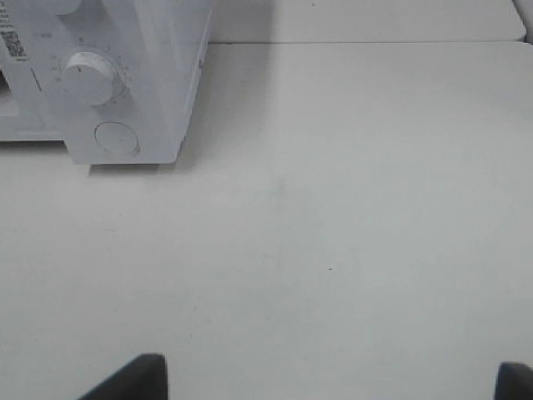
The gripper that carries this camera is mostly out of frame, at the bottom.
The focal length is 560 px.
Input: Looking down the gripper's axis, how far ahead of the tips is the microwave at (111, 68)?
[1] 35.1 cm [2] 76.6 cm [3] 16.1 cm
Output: 1
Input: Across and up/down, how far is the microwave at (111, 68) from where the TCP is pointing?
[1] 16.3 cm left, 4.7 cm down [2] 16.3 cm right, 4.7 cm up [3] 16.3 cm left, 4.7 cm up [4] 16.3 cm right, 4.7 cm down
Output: 3
